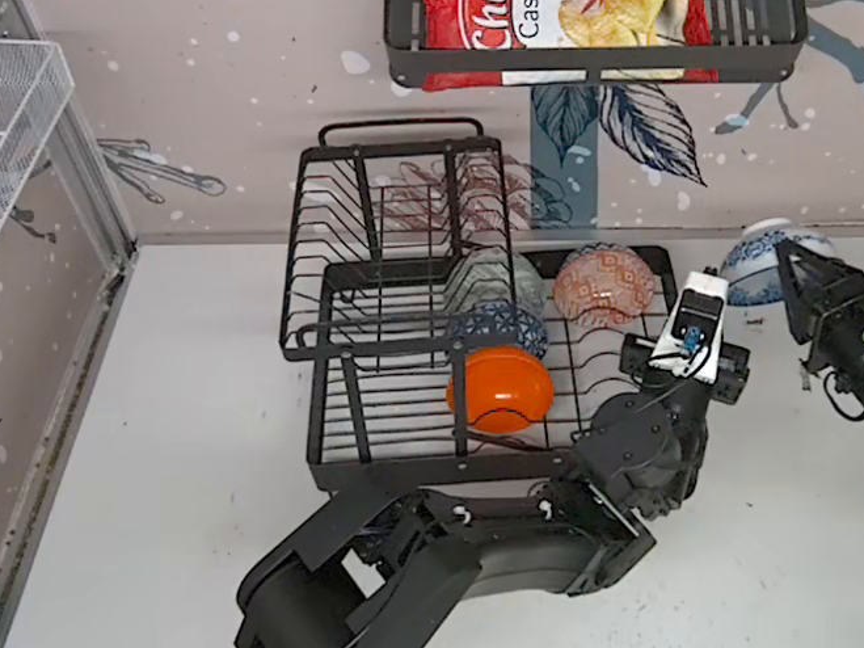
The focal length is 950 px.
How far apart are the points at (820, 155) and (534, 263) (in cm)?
41.0
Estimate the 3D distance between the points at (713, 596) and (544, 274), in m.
0.399
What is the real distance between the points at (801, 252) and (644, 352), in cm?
17.4
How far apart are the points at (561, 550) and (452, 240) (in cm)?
52.2
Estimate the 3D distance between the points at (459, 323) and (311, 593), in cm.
54.5
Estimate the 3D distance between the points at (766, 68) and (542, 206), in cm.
40.1
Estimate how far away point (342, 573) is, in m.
0.555
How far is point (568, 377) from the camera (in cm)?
107.2
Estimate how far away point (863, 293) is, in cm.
75.0
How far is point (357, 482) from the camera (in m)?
0.563
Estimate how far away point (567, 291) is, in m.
1.134
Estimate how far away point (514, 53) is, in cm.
91.3
